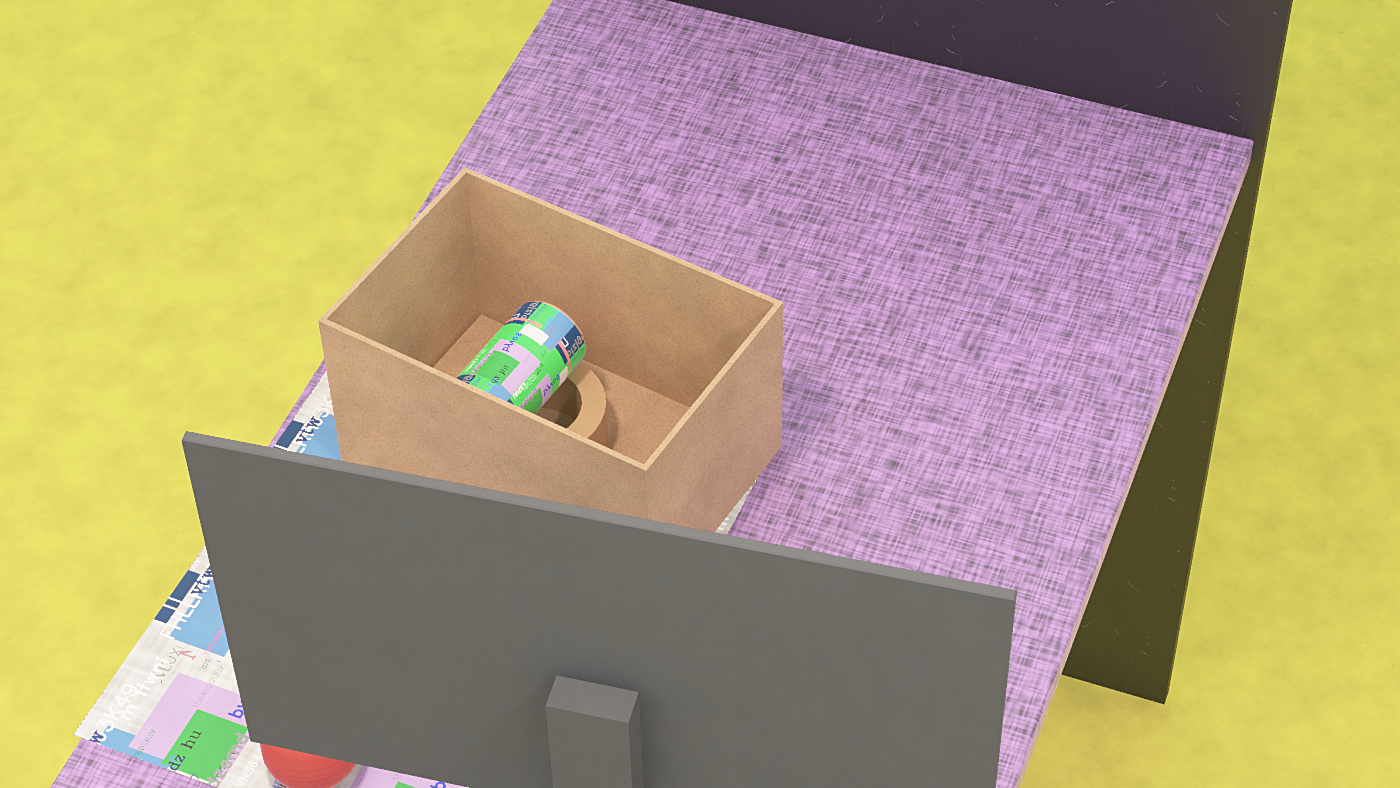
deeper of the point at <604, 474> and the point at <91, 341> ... The point at <91, 341>
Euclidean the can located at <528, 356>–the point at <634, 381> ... 0.15 m
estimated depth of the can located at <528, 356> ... 2.25 m
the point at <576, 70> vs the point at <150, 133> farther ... The point at <150, 133>
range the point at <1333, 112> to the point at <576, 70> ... 1.56 m
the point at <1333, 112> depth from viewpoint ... 3.86 m
